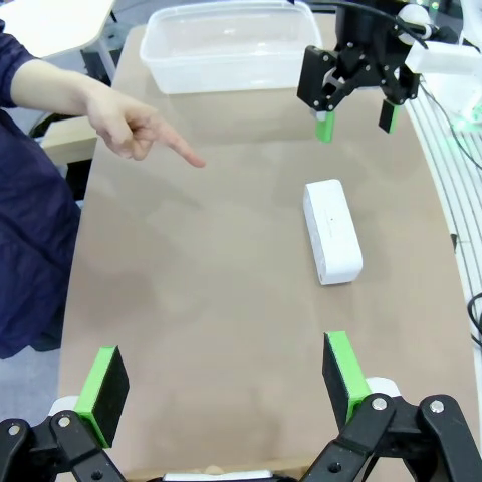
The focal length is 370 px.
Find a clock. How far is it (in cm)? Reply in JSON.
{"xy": [332, 231], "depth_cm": 44.5}
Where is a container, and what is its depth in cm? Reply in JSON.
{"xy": [227, 70], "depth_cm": 59.9}
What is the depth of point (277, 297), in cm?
48.9
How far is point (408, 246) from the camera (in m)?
0.500
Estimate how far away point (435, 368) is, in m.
0.423
